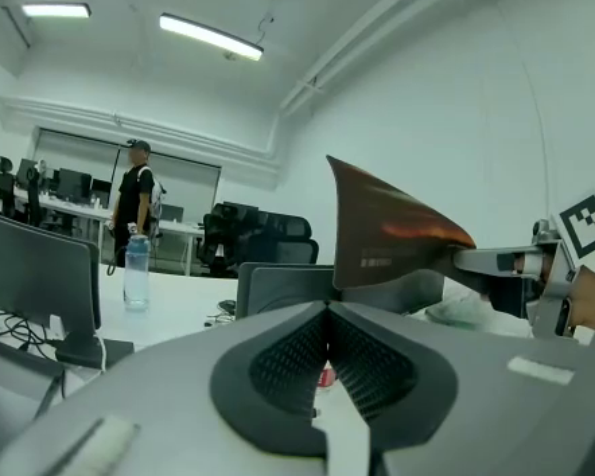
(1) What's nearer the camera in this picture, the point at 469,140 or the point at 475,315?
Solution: point at 475,315
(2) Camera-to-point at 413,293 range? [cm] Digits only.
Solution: 66.5
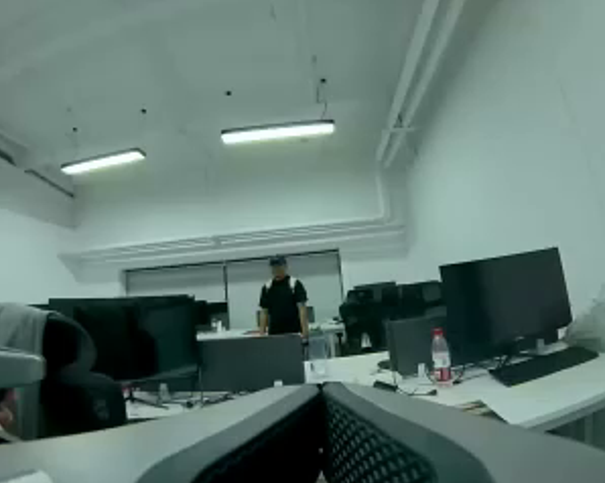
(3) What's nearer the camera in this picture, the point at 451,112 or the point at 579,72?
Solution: point at 579,72
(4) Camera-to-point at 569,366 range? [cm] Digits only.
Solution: 84.9
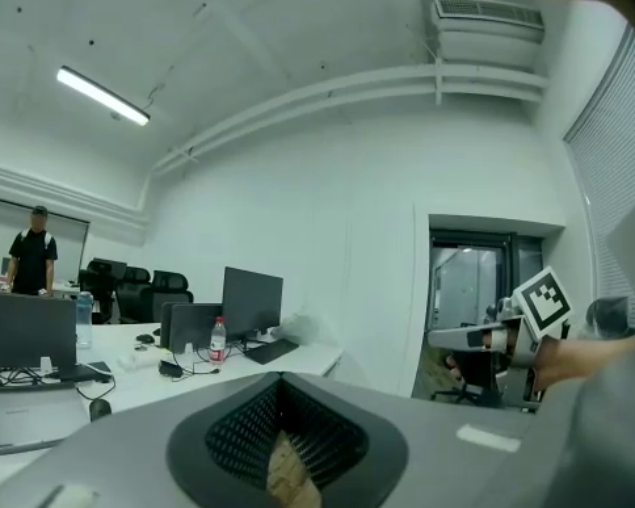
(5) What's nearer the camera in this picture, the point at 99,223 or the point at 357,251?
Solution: point at 357,251
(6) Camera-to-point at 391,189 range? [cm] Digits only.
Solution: 156.9
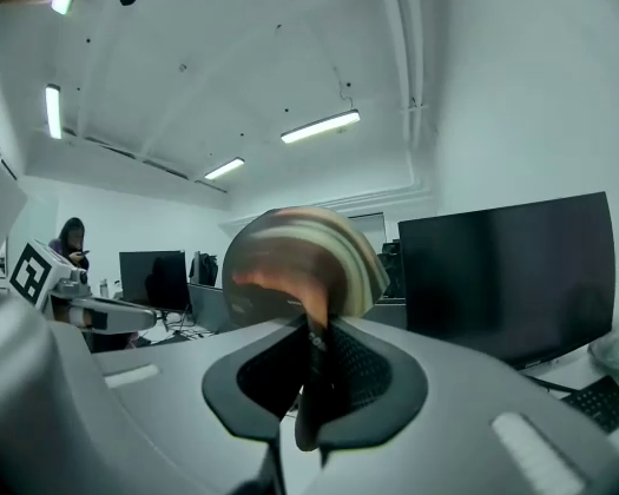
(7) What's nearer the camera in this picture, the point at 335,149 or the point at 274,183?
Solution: point at 335,149
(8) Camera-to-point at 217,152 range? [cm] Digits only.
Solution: 334.4
